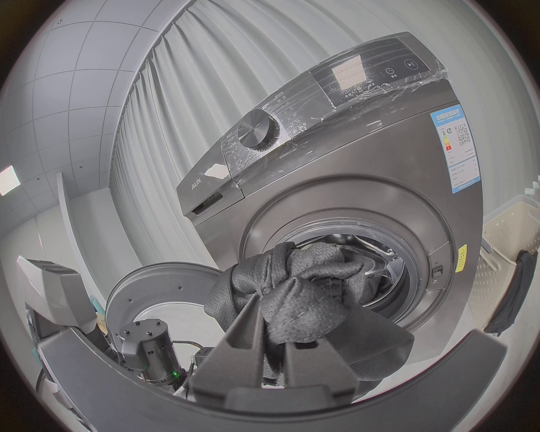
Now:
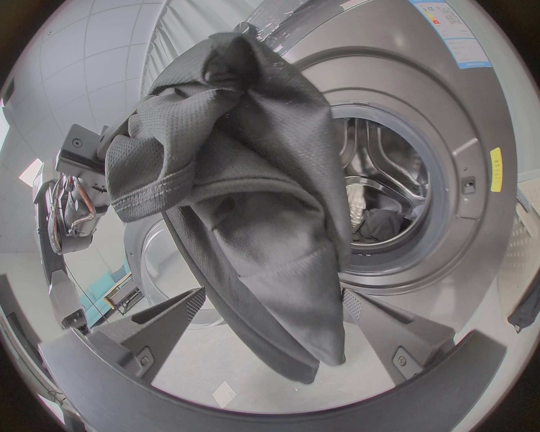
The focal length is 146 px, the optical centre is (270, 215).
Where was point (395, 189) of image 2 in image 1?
[369, 250]
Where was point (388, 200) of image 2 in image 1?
[363, 259]
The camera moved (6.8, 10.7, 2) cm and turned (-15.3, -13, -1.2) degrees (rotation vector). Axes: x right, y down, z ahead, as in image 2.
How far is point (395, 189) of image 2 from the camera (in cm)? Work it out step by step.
Match in image 1: (369, 250)
Lens distortion: too large to triangulate
Depth ≈ 37.5 cm
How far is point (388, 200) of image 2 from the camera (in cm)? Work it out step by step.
Match in image 1: (363, 259)
Lens distortion: too large to triangulate
Depth ≈ 42.5 cm
